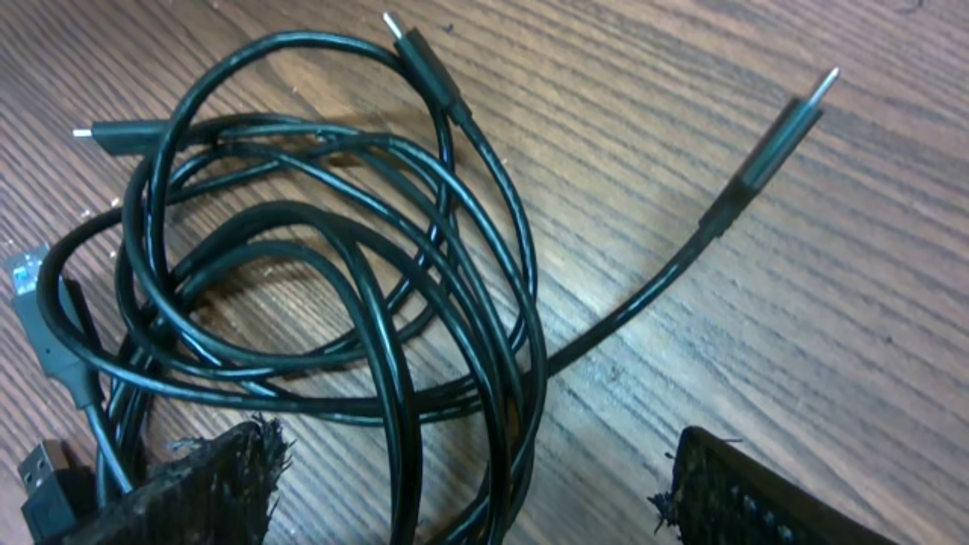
**Please tell me the depth of the smooth black connector near (58, 483) as seen from the camera. [cm]**
14.0 centimetres

**In the wrist camera image, what side-to-side and up-down translation aligns the tool tip with the smooth black connector near (58, 483) in cm?**
12.2 centimetres left; 4.3 centimetres down

